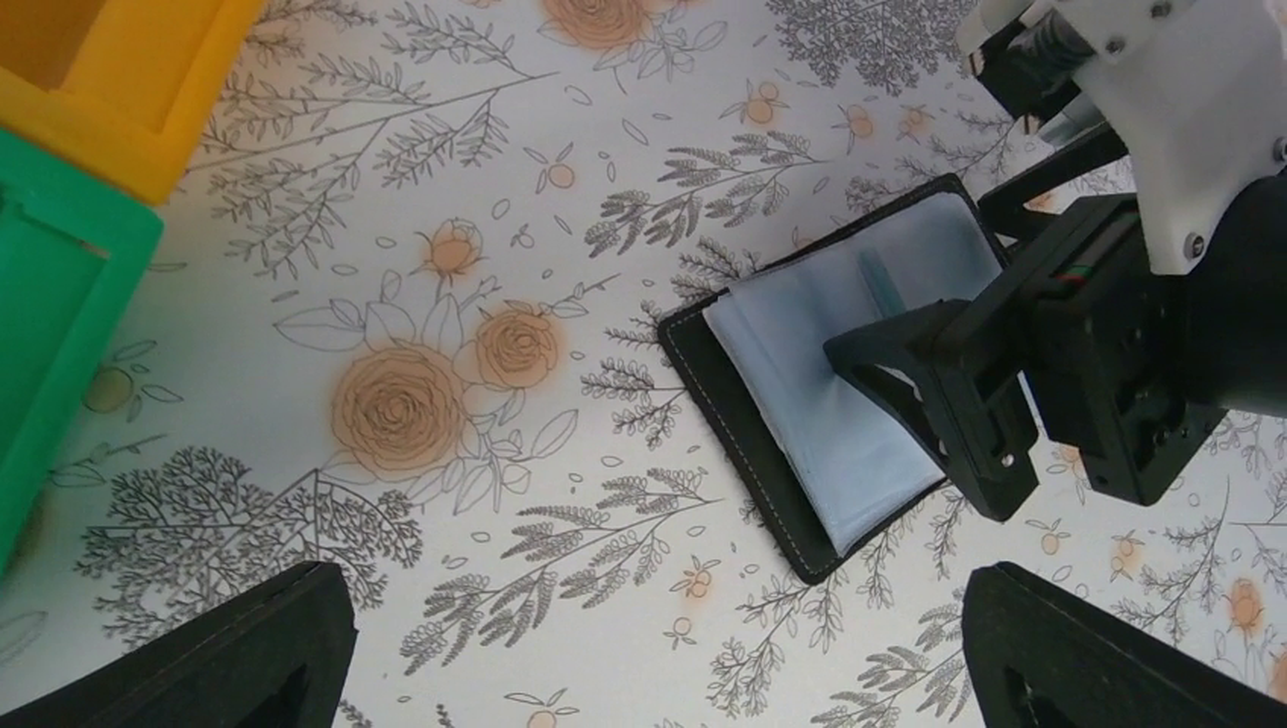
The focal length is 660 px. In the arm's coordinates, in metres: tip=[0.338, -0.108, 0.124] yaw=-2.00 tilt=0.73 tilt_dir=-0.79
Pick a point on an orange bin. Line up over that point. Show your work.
Orange bin: pixel (114, 64)
Where the gripper would land: (547, 559)
Offset right in the image: about -0.115 m
Offset up in the image: about 0.120 m
Image right, in the arm's axes = (cos(yaw), sin(yaw)) = (cos(-2.00), sin(-2.00)) = (-0.416, -0.909)
Image up, in the arm's axes = (-sin(yaw), cos(yaw)) = (0.909, -0.416)
Move = offset right * image right + offset up * image up = -0.115 * (-0.416, -0.909) + 0.120 * (0.909, -0.416) = (0.157, 0.055) m
Goal = tip + move = (0.338, -0.108) + (0.157, 0.055) = (0.495, -0.053) m
Distance to move = sqrt(0.157^2 + 0.055^2) = 0.166 m
Lined up before the move (within 0.02 m)? 0.166 >= 0.02, so no
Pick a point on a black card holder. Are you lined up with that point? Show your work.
Black card holder: pixel (717, 390)
Where the gripper would land: (547, 559)
Offset right in the image: about 0.056 m
Offset up in the image: about 0.055 m
Image right, in the arm's axes = (cos(yaw), sin(yaw)) = (cos(-2.00), sin(-2.00)) = (-0.416, -0.909)
Image up, in the arm's axes = (-sin(yaw), cos(yaw)) = (0.909, -0.416)
Move = offset right * image right + offset up * image up = 0.056 * (-0.416, -0.909) + 0.055 * (0.909, -0.416) = (0.027, -0.074) m
Goal = tip + move = (0.338, -0.108) + (0.027, -0.074) = (0.365, -0.182) m
Distance to move = sqrt(0.027^2 + (-0.074)^2) = 0.079 m
Lined up (within 0.02 m)? 0.079 >= 0.02, so no
